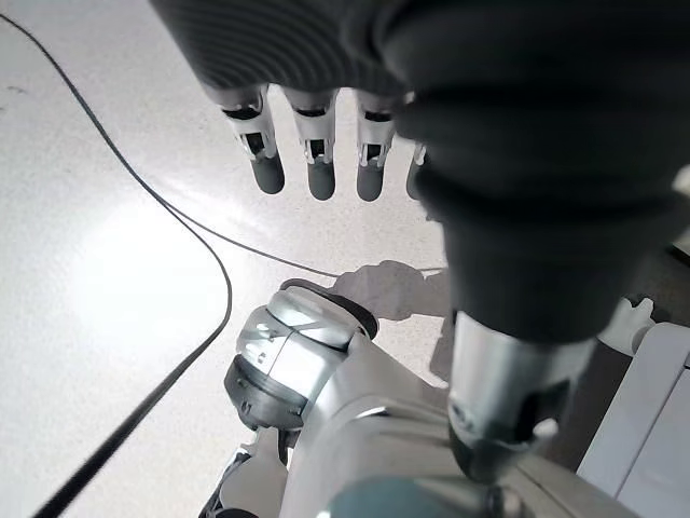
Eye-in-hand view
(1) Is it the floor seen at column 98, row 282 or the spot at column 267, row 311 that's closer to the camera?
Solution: spot at column 267, row 311
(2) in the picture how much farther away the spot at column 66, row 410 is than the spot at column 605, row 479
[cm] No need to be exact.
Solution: 12
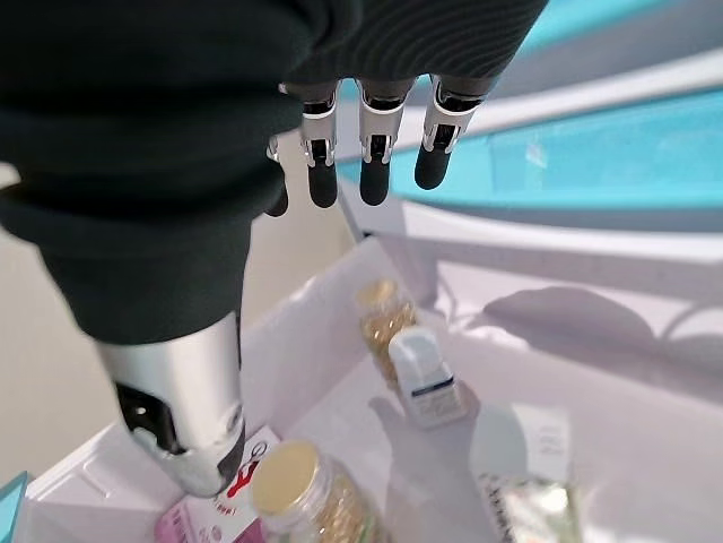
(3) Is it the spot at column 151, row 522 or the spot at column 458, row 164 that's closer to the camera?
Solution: spot at column 458, row 164
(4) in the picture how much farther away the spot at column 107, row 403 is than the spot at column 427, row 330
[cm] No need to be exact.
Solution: 23
